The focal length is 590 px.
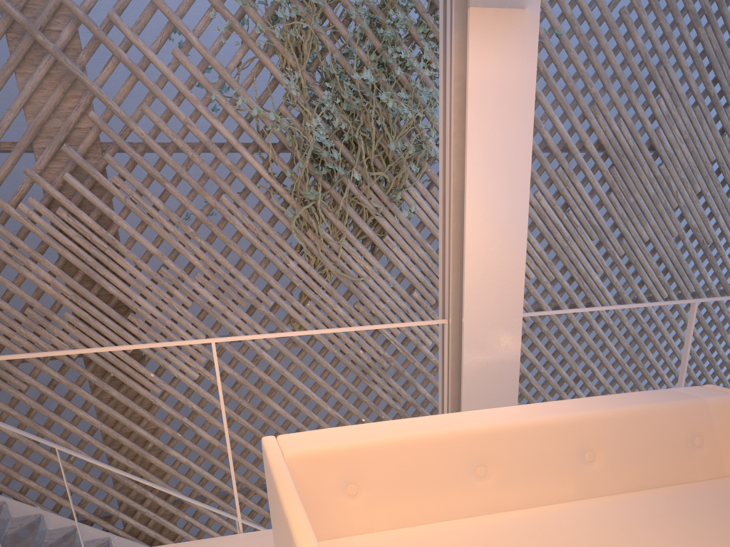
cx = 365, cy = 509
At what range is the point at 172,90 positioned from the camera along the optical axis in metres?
3.46

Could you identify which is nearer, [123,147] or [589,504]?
[589,504]

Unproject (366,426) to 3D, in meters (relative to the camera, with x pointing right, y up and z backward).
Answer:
(0.00, 0.16, -1.10)

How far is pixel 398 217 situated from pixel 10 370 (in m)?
1.83

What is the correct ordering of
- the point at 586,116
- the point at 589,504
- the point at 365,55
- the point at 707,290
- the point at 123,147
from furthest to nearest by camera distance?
the point at 707,290 > the point at 586,116 > the point at 365,55 > the point at 123,147 > the point at 589,504

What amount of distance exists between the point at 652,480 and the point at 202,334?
2.10 metres

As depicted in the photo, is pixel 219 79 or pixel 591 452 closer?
pixel 591 452

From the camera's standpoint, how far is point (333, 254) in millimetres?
2692

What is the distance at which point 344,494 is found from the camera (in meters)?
1.02

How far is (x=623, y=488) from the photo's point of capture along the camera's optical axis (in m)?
1.13

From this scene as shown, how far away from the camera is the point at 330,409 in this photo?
2974 mm

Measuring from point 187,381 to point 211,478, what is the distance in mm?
485

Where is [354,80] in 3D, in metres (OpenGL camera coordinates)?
(-0.04, 1.81, -2.48)

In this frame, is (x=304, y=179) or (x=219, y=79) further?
(x=304, y=179)

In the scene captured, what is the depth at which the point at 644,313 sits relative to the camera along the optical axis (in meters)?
3.52

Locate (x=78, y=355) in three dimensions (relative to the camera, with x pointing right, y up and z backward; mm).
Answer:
(-1244, 668, -2542)

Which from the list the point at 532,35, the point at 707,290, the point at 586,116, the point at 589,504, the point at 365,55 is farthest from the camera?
the point at 707,290

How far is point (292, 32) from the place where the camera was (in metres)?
2.30

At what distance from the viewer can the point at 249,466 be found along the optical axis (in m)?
2.93

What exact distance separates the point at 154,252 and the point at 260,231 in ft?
1.51

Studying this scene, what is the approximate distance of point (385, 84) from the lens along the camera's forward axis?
250cm

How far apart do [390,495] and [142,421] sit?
6.75ft

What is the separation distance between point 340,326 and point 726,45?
8.16ft
